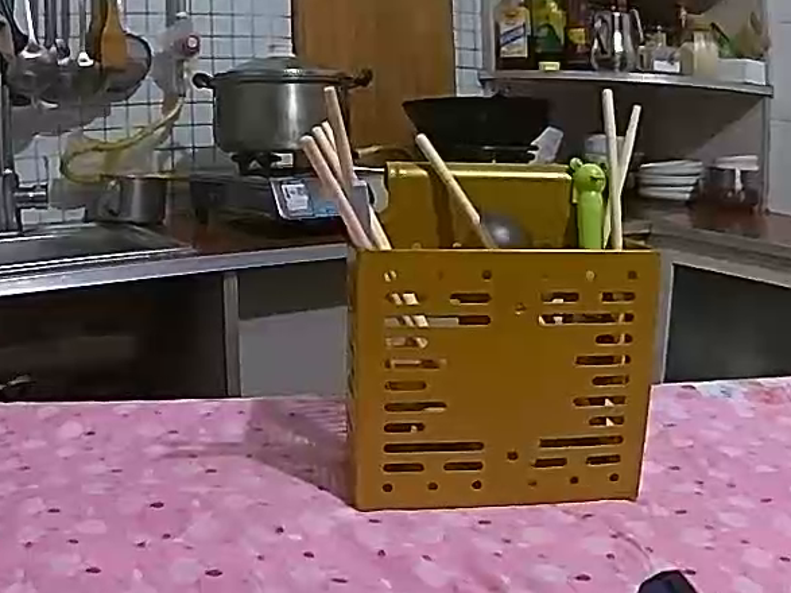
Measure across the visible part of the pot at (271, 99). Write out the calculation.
True size ≈ 16.0 cm
Edge pixels: (275, 54), (298, 143)
Apparent size = √((298 − 275)² + (143 − 54)²) = 92 px
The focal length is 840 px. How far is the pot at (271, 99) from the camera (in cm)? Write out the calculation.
Distance = focal length × true size / apparent size = 840 × 16.0 / 92 = 146.1 cm
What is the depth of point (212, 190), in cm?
147.3
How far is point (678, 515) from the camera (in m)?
0.383
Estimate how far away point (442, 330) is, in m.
0.390
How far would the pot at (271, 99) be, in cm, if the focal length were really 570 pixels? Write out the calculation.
Distance = focal length × true size / apparent size = 570 × 16.0 / 92 = 99.1 cm
